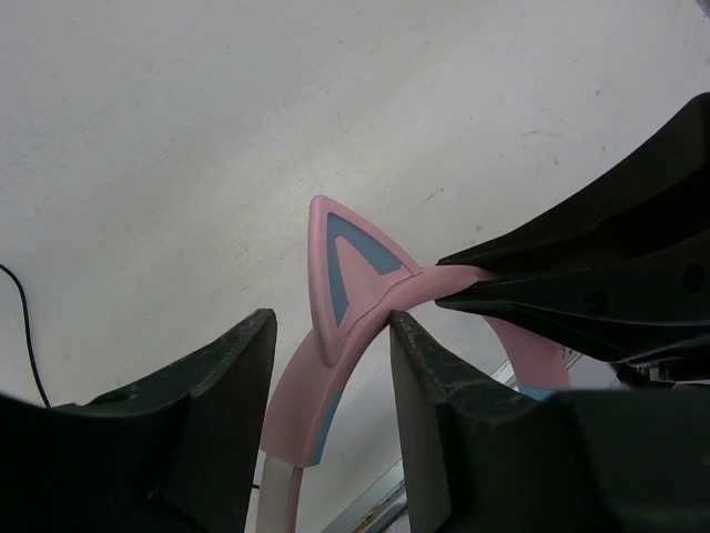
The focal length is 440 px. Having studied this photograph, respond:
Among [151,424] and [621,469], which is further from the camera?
[151,424]

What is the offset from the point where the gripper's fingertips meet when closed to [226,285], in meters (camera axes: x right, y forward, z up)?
(-0.094, 0.212, 0.004)

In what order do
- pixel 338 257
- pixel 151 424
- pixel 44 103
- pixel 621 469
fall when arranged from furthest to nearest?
pixel 44 103
pixel 338 257
pixel 151 424
pixel 621 469

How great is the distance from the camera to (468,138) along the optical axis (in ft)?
1.296

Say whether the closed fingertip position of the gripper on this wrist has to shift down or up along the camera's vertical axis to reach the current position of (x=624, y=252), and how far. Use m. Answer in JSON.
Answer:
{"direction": "up", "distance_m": 0.023}

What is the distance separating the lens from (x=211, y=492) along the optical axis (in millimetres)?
86

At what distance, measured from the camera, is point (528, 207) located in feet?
1.311

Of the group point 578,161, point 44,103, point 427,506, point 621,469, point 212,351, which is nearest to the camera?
point 621,469

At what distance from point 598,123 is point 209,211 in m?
0.371

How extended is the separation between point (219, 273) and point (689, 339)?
315 mm

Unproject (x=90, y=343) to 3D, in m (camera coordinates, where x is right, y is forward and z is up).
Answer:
(-0.205, 0.345, -0.058)

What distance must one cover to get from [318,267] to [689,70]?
19.51 inches

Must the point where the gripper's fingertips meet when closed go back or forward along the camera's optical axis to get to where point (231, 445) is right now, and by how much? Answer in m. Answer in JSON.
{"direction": "back", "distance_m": 0.049}

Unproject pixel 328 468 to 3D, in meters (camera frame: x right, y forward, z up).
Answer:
(-0.015, 0.366, -0.166)

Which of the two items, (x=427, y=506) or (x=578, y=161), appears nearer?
(x=427, y=506)

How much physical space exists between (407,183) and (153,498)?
1.145 ft

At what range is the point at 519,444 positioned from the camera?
0.148 feet

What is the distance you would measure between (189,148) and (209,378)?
12.57 inches

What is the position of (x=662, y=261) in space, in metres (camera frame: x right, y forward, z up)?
(0.081, 0.111, 0.002)

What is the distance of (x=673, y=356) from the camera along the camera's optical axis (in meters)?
0.156

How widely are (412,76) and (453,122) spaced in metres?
0.056

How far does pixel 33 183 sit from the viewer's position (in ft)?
1.132

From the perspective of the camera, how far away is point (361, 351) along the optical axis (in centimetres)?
14.5

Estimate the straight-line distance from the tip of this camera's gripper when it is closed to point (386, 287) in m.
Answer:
0.023

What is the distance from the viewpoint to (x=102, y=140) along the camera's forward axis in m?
0.354

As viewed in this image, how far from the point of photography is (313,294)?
0.138m

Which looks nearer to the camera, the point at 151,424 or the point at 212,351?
the point at 151,424
